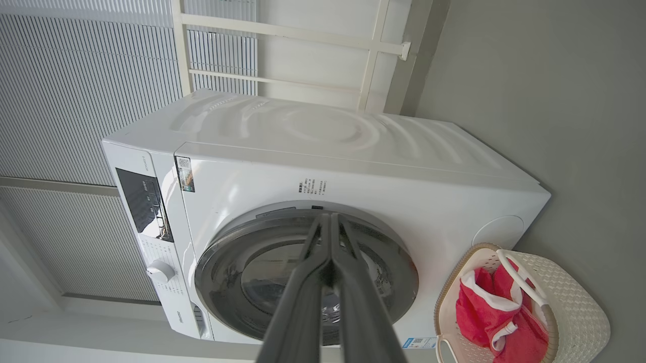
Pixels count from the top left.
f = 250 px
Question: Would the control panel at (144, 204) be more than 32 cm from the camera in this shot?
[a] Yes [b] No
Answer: [a] Yes

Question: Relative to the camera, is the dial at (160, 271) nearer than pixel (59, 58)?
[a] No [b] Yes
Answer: [b] Yes

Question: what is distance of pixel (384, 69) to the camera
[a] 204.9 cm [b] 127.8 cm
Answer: [b] 127.8 cm

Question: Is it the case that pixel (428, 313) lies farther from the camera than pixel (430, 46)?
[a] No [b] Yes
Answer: [a] No

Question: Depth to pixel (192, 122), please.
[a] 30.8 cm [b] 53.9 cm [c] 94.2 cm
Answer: [b] 53.9 cm

